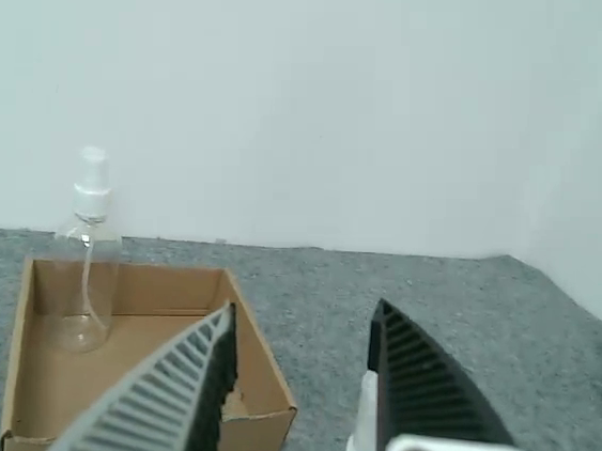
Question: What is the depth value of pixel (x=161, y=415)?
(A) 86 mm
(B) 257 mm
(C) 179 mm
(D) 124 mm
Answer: A

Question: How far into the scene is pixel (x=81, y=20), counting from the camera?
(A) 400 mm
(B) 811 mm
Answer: A

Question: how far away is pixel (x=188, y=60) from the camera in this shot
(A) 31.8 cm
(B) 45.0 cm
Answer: B

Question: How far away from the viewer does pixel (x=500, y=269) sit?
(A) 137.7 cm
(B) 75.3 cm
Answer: B

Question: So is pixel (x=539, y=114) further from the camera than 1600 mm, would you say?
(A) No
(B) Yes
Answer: A

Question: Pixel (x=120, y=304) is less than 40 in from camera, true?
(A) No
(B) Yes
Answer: B

